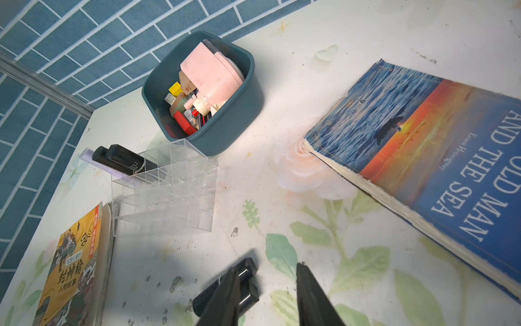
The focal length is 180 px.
Query: Lateral shift needed to align the end effector with the tray near <225, 126> in cm?
Result: left by 5.5cm
Query: What is the remaining forward travel for the fingers to reach the tray near <225, 126> in cm?
Result: 19.8cm
